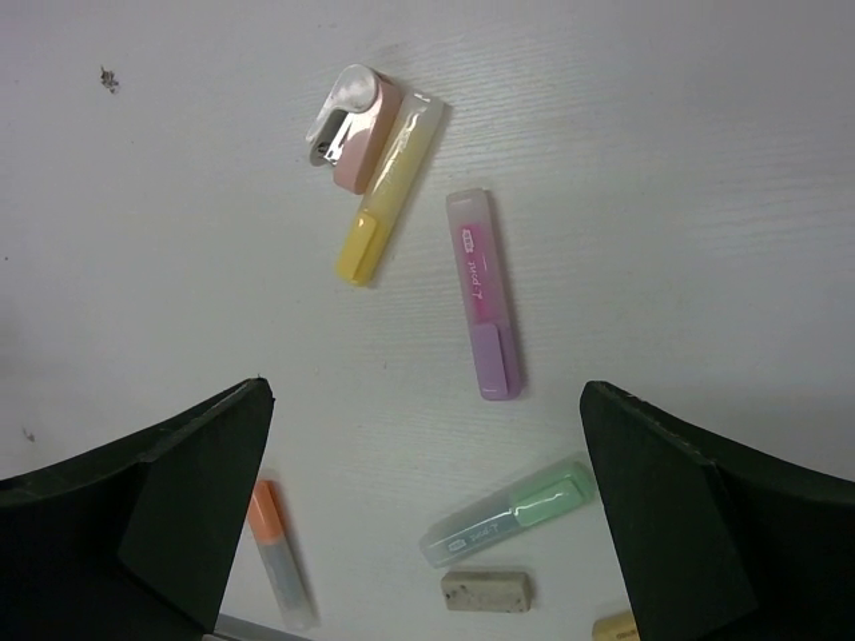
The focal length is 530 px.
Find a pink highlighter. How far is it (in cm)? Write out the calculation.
Position in the image: (478, 270)
Edge pixels: (465, 192), (503, 399)
Size in the image = √((503 - 465)² + (399 - 192)²) = 210 px
Actual size ≈ 11.5 cm
Distance = focal length × actual size / size in the image = 530 × 11.5 / 210 = 29.0 cm
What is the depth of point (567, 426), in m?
0.291
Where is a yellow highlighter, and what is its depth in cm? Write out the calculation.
Position in the image: (420, 114)
Edge pixels: (351, 281), (427, 96)
Size in the image = √((427 - 351)² + (281 - 96)²) = 200 px
Actual size ≈ 11.3 cm
Distance = focal length × actual size / size in the image = 530 × 11.3 / 200 = 29.9 cm
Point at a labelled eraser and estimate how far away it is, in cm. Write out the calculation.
Position in the image: (470, 590)
Edge pixels: (444, 592), (531, 592)
Size in the image = 531 - 444 = 87 px
Actual size ≈ 5.5 cm
Distance = focal length × actual size / size in the image = 530 × 5.5 / 87 = 33.5 cm
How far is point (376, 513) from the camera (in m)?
0.355
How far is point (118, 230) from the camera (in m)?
0.413
